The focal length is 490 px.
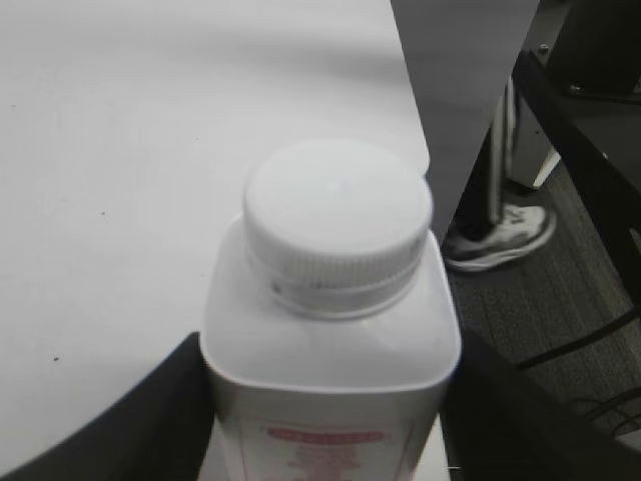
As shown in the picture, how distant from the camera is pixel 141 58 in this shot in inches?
14.44

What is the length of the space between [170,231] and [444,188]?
20.82 inches

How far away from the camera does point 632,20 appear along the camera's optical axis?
0.268 m

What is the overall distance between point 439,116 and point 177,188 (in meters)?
0.438

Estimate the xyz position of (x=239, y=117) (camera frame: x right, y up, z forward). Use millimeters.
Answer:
(-53, 70, 325)

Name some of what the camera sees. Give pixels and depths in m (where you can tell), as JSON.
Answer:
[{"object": "cap", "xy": [338, 215], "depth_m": 0.093}, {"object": "bottle", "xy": [332, 346], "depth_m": 0.098}, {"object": "shoe", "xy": [500, 235]}]

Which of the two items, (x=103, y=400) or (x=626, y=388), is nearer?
(x=103, y=400)

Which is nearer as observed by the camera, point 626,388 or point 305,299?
point 305,299

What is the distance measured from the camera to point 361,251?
8.9cm

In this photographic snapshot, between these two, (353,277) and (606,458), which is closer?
(606,458)

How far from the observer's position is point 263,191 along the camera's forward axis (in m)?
0.096

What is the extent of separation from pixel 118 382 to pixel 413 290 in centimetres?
13.6

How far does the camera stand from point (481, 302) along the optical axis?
3.520ft

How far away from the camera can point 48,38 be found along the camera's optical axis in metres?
0.373

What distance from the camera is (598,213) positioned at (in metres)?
0.272

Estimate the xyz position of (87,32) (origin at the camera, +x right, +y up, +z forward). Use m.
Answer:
(-0.181, 0.149, 0.386)

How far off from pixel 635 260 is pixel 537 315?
891 mm

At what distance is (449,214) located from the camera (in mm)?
741
